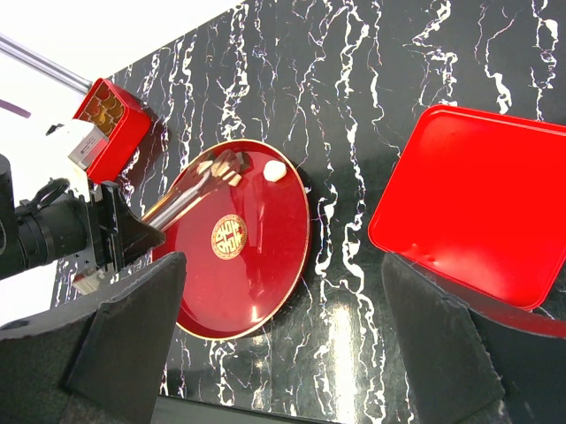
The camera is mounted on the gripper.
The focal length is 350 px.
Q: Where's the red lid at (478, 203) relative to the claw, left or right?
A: right
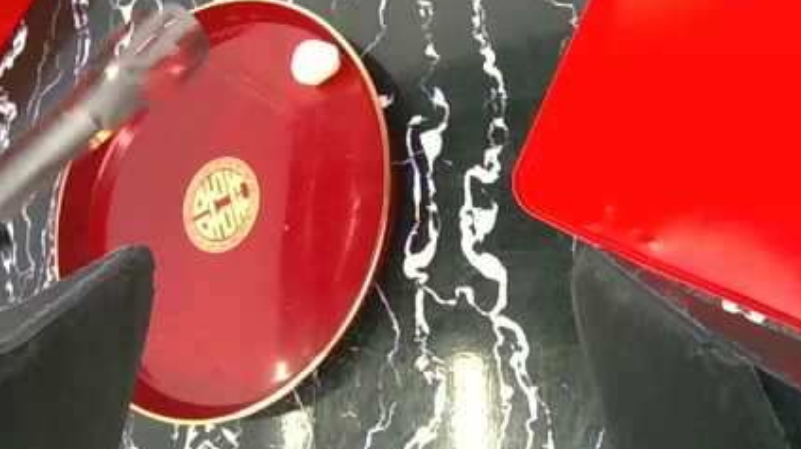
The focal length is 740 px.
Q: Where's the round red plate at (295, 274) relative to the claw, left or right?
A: left
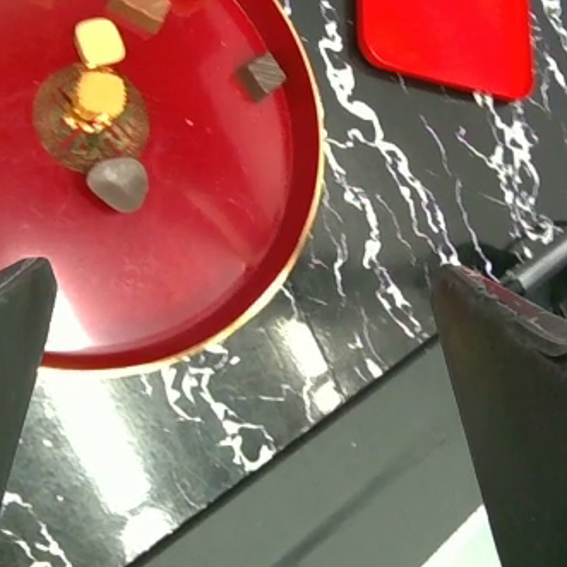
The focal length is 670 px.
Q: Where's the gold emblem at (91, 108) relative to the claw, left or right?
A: left
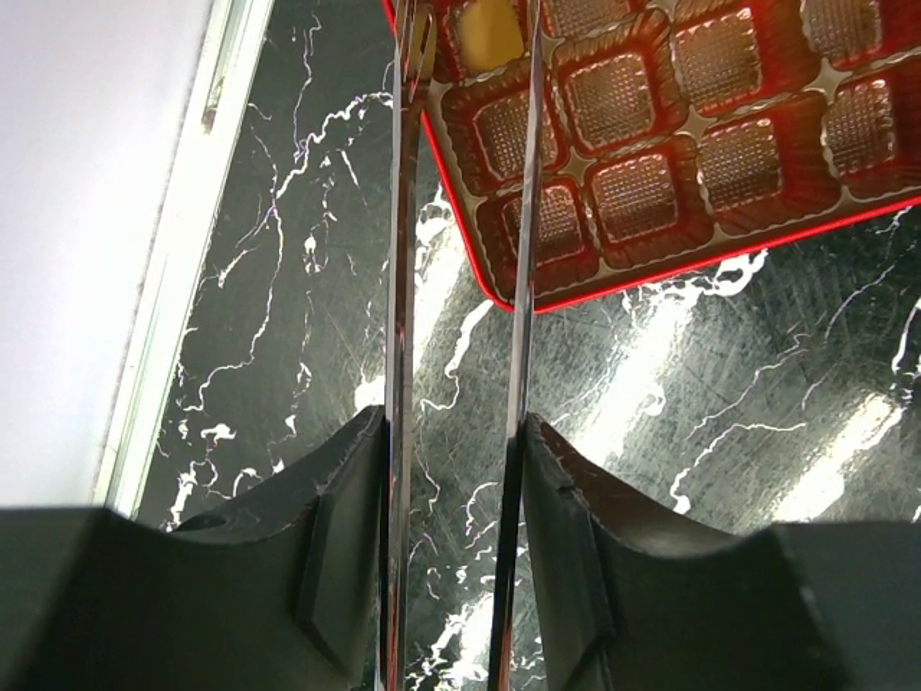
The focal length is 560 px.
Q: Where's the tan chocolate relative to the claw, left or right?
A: right
